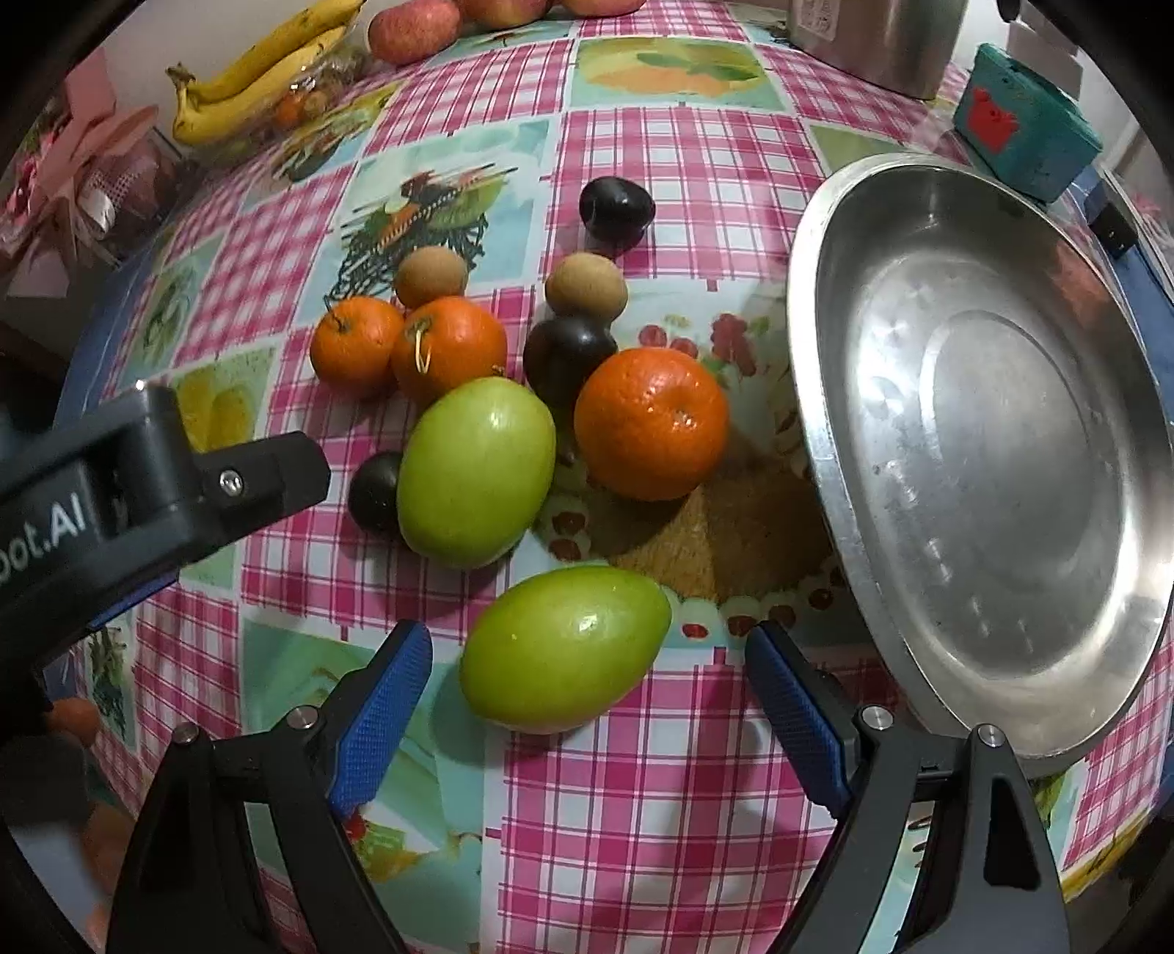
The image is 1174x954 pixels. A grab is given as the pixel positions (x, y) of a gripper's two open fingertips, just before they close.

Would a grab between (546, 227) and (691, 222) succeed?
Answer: Yes

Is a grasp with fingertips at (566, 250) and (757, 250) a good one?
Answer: No

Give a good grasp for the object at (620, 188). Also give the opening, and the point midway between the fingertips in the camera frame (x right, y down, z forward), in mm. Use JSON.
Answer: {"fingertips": [[528, 228], [710, 217]], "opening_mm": 68, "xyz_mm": [12, -105, 142]}

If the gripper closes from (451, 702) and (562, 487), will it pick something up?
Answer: No

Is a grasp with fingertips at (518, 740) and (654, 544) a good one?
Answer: Yes

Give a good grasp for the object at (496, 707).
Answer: [[547, 746], [595, 529]]

